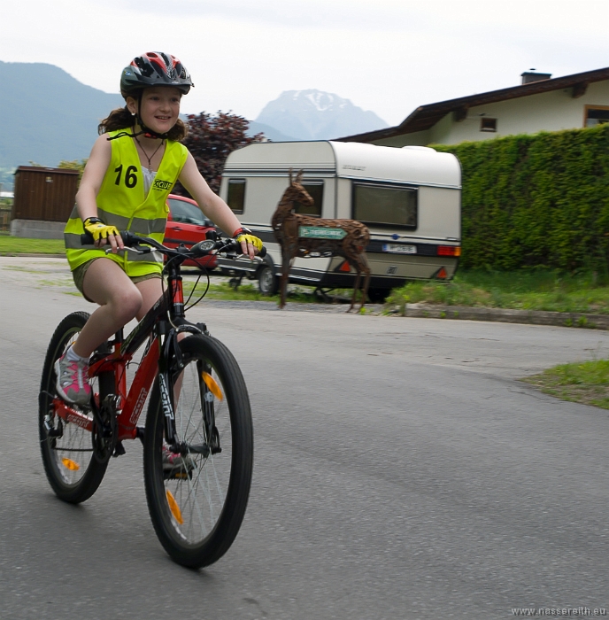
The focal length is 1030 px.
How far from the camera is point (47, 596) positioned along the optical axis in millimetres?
3404

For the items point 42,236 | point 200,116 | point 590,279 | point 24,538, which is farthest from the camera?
point 42,236

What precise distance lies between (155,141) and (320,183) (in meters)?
13.4

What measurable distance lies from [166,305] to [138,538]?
3.06ft

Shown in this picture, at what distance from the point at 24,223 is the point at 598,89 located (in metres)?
21.3

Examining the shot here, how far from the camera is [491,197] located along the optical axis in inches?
792

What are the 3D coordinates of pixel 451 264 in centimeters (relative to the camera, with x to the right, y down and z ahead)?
(264, -82, 1853)

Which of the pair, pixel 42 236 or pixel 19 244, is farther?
pixel 42 236

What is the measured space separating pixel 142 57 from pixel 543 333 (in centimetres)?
931

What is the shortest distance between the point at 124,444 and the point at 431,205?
13.1m

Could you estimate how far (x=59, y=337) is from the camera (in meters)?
4.77

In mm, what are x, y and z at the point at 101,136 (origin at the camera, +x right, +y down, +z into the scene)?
(-842, -717, 4285)

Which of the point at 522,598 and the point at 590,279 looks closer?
the point at 522,598

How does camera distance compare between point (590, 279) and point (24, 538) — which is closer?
point (24, 538)

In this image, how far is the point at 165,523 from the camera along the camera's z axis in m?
3.80

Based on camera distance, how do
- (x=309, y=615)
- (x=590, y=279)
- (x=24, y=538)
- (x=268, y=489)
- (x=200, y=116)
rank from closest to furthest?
(x=309, y=615) < (x=24, y=538) < (x=268, y=489) < (x=590, y=279) < (x=200, y=116)

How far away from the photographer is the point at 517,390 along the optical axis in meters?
8.11

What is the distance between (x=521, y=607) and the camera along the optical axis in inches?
136

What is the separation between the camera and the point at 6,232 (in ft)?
137

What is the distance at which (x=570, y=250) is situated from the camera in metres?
18.0

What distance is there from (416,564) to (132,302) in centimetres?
150

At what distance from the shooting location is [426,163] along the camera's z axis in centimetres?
1855

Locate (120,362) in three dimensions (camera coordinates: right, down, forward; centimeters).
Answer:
(-76, 22, 429)
